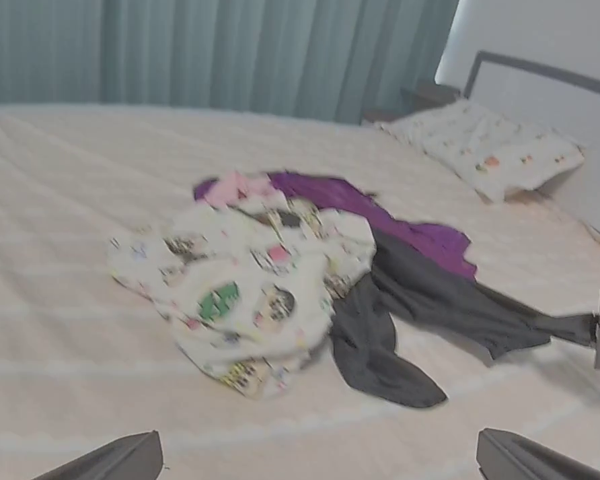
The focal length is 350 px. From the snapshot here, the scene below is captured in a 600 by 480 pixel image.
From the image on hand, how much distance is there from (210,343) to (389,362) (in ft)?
0.577

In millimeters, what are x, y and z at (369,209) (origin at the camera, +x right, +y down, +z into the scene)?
(115, -51, 572)

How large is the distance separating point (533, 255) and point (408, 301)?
1.462 feet

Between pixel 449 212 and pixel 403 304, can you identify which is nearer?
pixel 403 304

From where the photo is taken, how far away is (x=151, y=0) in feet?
4.069

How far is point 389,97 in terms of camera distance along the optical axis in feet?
5.847

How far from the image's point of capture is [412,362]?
1.182 ft

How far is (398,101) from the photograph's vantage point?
5.931 feet

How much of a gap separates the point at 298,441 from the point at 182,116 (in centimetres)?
107.4

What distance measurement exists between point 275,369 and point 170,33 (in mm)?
1537

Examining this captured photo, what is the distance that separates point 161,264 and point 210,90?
1.366 meters

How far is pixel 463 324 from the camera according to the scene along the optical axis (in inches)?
14.75

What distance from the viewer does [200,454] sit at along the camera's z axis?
0.780ft

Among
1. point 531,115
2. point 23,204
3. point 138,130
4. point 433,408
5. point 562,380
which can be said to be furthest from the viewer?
point 531,115

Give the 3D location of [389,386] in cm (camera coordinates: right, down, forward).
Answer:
(8.8, 14.4, 31.9)

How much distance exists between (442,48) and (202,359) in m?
1.932

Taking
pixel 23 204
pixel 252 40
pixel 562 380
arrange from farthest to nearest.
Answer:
pixel 252 40 > pixel 23 204 > pixel 562 380

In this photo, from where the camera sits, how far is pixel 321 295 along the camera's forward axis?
1.092 feet

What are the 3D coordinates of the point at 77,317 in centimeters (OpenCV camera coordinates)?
(-23.5, 7.7, 32.5)

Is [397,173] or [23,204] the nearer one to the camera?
[23,204]

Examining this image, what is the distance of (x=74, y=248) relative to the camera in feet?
1.363

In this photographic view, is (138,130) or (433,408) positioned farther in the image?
(138,130)

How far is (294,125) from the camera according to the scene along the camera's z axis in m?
1.208
